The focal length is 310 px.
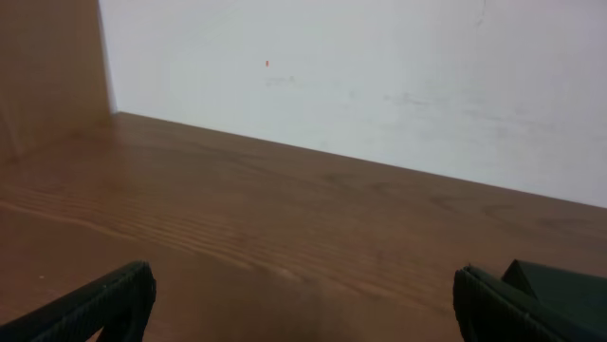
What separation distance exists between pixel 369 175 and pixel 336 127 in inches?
4.68

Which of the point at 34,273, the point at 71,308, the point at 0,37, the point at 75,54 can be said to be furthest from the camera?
the point at 75,54

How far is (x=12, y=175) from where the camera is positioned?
0.485m

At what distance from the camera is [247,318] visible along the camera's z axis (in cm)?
32.8

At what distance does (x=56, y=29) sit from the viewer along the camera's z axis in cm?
55.1

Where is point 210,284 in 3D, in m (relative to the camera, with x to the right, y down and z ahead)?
(-0.113, 0.132, 0.359)

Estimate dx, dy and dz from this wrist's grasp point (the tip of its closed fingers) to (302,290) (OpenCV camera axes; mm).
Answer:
(-5, 108, 272)

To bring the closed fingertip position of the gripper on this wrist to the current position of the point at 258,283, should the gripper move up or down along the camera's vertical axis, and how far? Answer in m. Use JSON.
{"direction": "down", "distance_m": 0.100}

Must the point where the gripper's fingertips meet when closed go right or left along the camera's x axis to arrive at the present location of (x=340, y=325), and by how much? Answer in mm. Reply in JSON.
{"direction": "right", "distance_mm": 38}

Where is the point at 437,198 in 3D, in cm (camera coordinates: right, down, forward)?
(24.3, 4.9, 57.0)

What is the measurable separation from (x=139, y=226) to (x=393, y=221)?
37.8 cm

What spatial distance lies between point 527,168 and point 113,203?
73.7 centimetres

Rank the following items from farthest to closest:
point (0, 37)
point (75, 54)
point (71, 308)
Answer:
1. point (75, 54)
2. point (0, 37)
3. point (71, 308)

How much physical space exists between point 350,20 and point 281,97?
0.641ft

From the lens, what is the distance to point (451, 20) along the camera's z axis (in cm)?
50.7

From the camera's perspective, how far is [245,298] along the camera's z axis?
34.8cm

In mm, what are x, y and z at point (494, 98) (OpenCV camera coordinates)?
(337, -131, 549)

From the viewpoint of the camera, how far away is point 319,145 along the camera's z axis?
0.664 m

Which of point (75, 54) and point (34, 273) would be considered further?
point (75, 54)

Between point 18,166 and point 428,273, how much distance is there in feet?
2.180

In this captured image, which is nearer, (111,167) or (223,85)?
(111,167)

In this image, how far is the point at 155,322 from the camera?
0.313 meters

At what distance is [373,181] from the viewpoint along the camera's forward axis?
1.944 ft

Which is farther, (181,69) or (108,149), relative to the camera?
(181,69)

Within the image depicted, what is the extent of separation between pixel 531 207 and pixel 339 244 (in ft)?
1.337

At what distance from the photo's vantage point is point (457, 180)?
0.634 metres

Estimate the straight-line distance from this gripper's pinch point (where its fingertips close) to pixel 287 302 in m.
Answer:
0.281
